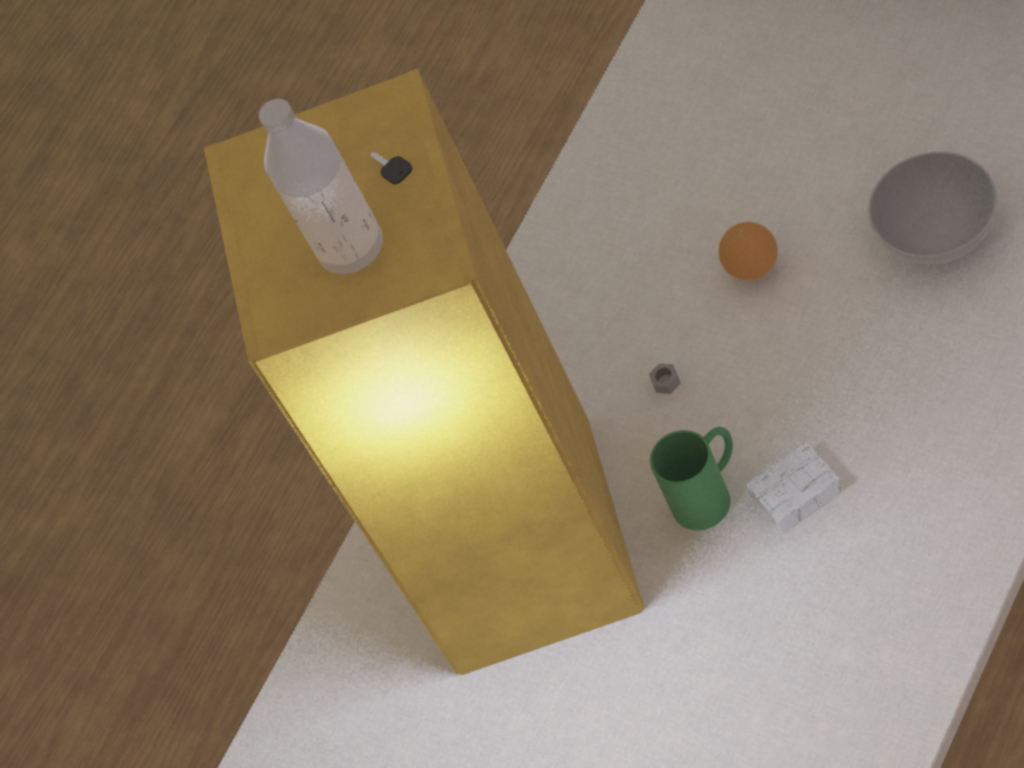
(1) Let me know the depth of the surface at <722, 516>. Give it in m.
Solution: 3.15 m
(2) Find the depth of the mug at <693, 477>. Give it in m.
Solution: 3.06 m
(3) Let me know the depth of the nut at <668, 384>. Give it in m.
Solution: 3.25 m
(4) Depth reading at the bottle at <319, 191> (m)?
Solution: 2.50 m
